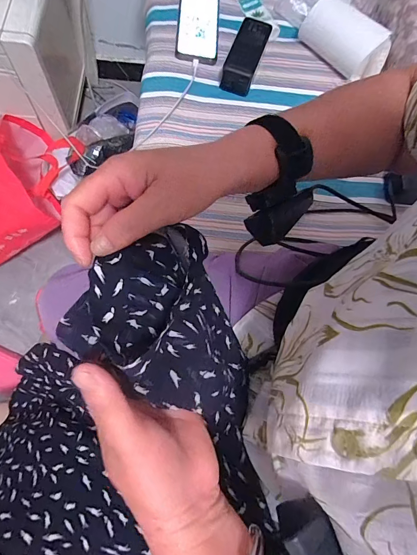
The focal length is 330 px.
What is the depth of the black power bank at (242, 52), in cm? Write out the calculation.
Opposite edges: (258, 19), (229, 93)
Actual size ≈ 14.0 cm
Size in the image = √((258 − 229)² + (93 − 19)²) = 79 px
Distance from the camera = focal length × actual size / size in the image = 330 × 14.0 / 79 = 58.5 cm
